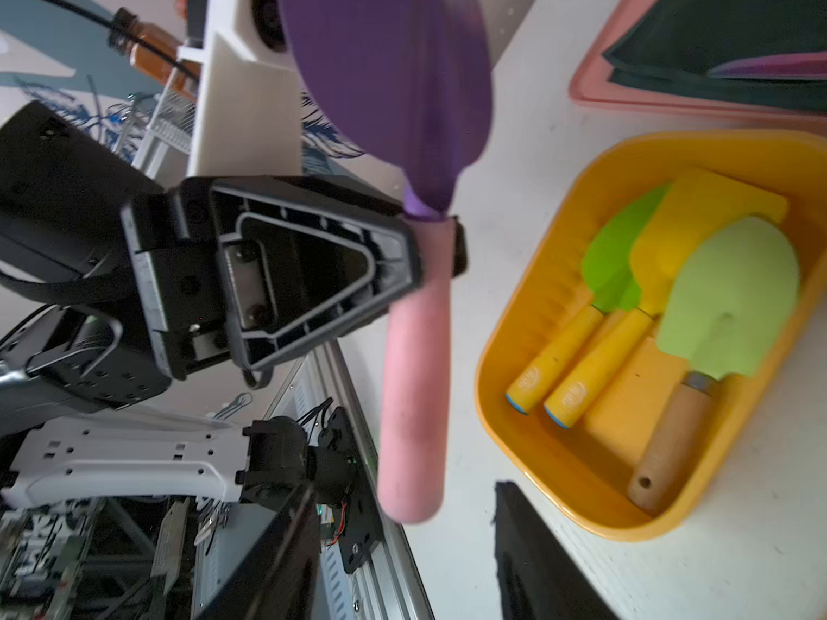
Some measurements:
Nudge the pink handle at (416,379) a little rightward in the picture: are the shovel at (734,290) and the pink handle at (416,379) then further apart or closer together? closer together
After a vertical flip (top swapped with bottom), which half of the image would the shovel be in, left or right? right
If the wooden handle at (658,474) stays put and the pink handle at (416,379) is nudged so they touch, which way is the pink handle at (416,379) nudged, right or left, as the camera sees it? right
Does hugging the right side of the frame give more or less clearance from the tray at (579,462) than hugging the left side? less
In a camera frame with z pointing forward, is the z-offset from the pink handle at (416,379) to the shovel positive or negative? positive
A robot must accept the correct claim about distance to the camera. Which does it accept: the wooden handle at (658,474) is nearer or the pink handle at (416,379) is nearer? the pink handle is nearer
